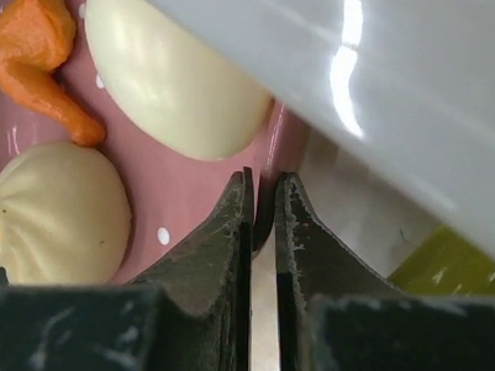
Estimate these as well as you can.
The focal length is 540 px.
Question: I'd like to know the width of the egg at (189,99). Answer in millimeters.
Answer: I'd say 25 millimeters.

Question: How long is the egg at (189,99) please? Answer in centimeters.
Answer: It measures roughly 5.0 centimeters.

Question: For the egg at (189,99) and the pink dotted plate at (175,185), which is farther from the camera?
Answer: Farther: the pink dotted plate

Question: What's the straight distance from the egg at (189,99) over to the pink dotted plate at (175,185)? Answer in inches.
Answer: 2.5 inches

